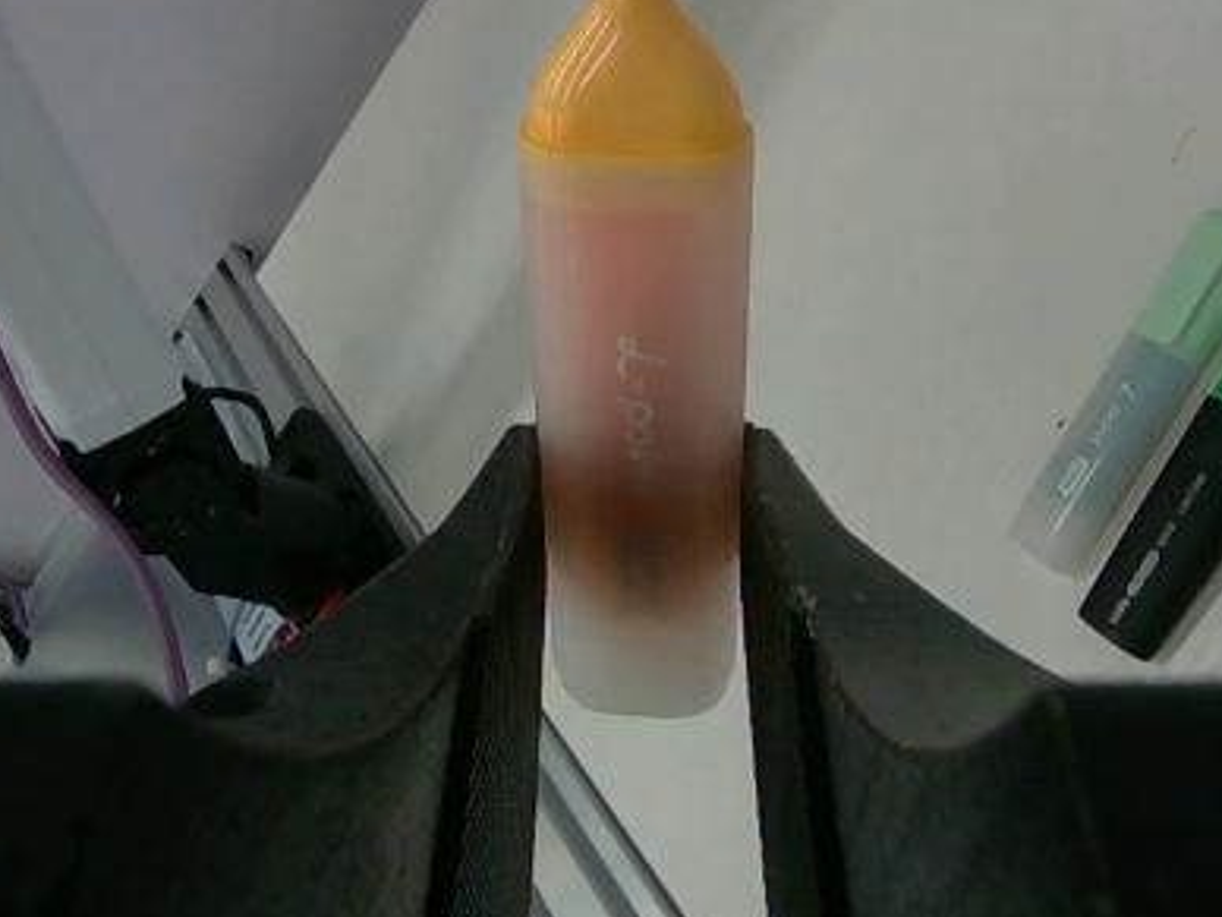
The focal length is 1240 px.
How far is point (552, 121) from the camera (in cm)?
11.7
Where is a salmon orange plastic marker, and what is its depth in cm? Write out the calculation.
Pixel: (637, 379)
Edge pixels: (534, 298), (747, 284)
Apparent size = sqrt((747 - 534)^2 + (298 - 284)^2) = 213 px
True size ≈ 2.2 cm
Depth = focal length * true size / apparent size = 1240 * 2.2 / 213 = 12.8 cm
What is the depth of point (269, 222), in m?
0.86
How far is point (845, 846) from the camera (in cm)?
6.5
